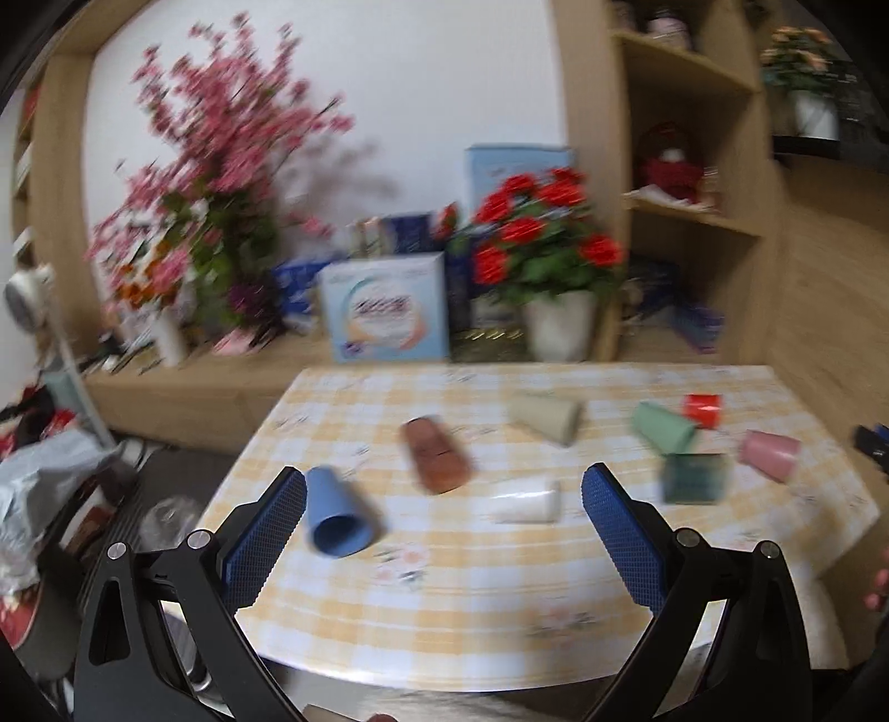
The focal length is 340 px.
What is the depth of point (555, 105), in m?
0.703
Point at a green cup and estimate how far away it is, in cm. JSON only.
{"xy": [665, 430], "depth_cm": 41.1}
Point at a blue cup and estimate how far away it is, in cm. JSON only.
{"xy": [340, 532], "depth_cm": 35.9}
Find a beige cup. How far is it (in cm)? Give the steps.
Position in the image: (554, 417)
Edges: (538, 433), (548, 395)
Apparent size = sqrt((548 - 538)^2 + (433 - 395)^2) = 39 px
Actual size ≈ 5.7 cm
Distance = focal length * actual size / apparent size = 340 * 5.7 / 39 = 49.7 cm
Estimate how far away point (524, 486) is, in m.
0.355
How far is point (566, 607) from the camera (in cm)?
26.6
